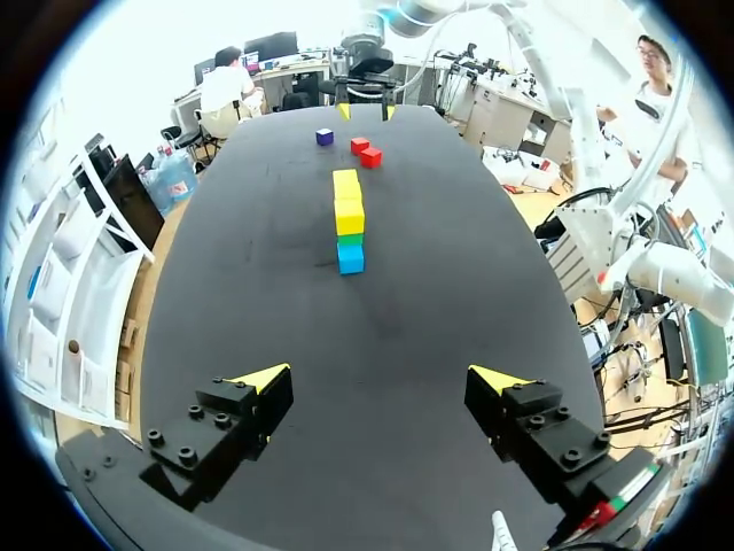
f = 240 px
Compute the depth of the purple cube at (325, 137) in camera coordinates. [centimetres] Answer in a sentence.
The depth of the purple cube at (325, 137) is 47.9 cm.
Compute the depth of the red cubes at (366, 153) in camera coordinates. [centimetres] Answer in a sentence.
The depth of the red cubes at (366, 153) is 42.9 cm.
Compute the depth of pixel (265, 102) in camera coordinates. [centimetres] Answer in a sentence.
The depth of pixel (265, 102) is 177.4 cm.
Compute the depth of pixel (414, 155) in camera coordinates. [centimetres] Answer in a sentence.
The depth of pixel (414, 155) is 49.1 cm.
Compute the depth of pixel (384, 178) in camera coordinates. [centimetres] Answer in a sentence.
The depth of pixel (384, 178) is 43.5 cm.
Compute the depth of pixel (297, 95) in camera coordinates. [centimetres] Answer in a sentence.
The depth of pixel (297, 95) is 169.5 cm.
